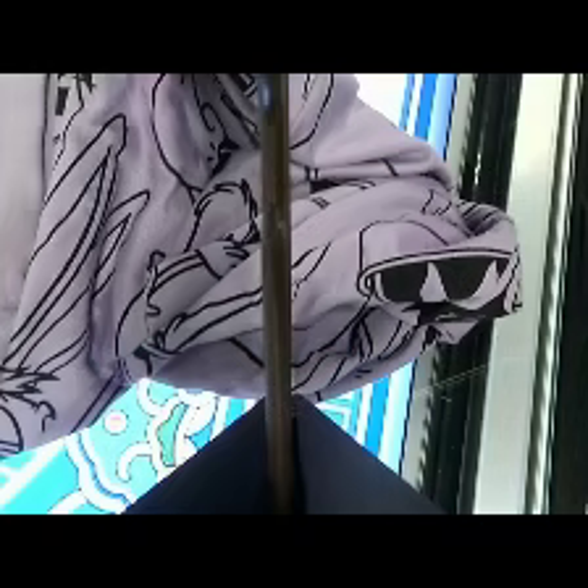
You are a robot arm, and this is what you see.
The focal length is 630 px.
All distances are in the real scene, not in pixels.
The spot at (531,355) and the spot at (40,476) sit about 28 cm from each other.
As for the spot at (30,119) and the spot at (510,145), the farther away is the spot at (510,145).
The z-distance from the camera to the spot at (531,355) is 36 cm.
In camera coordinates, the spot at (549,345) has a depth of 37 cm.
